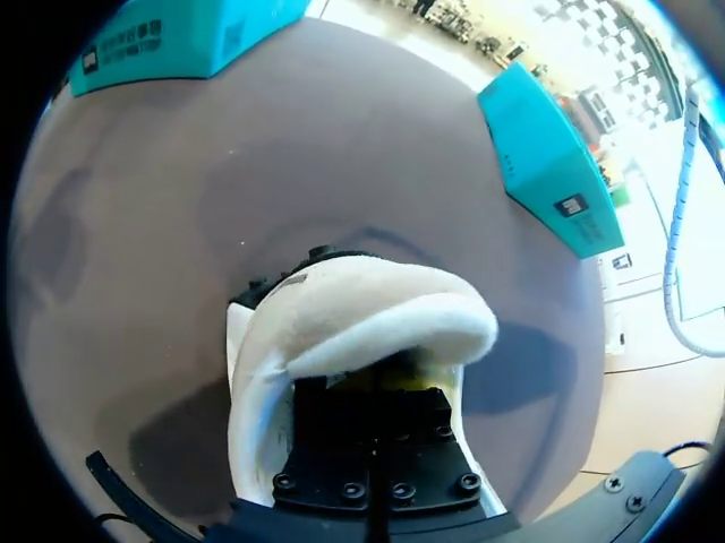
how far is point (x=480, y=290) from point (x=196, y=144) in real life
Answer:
I'd say 0.291 m.
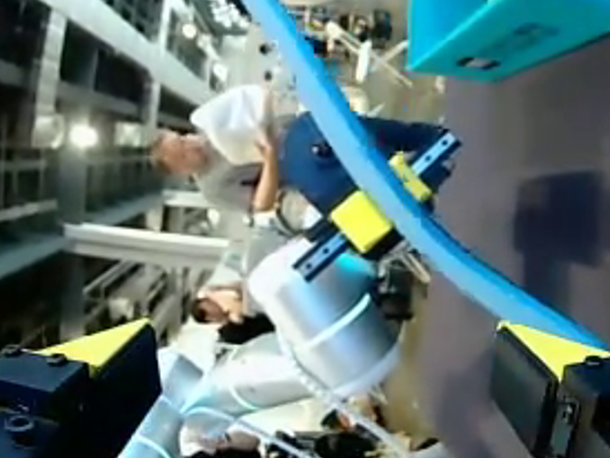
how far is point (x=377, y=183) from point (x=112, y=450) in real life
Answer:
I'd say 0.119 m.
